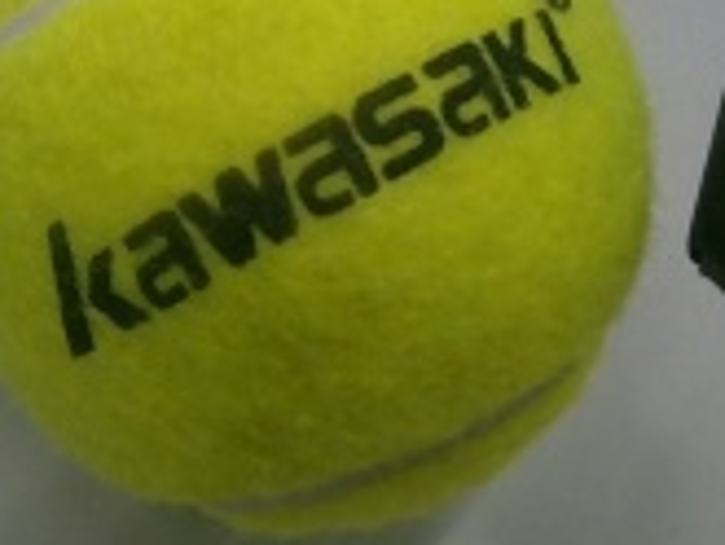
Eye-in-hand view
depth reading for the surface at (32,76) (mm): 60
the surface at (714,208) → the surface at (621,432) length (mm): 46
the surface at (208,331) observed depth (mm): 61
the surface at (564,283)–the surface at (525,314) distance (mm): 4
distance the surface at (208,331) to the surface at (32,76) (mm): 20
excess range of the surface at (621,432) relative to the surface at (714,208) (mm): 38
camera-to-surface at (525,314) distance (mm): 65
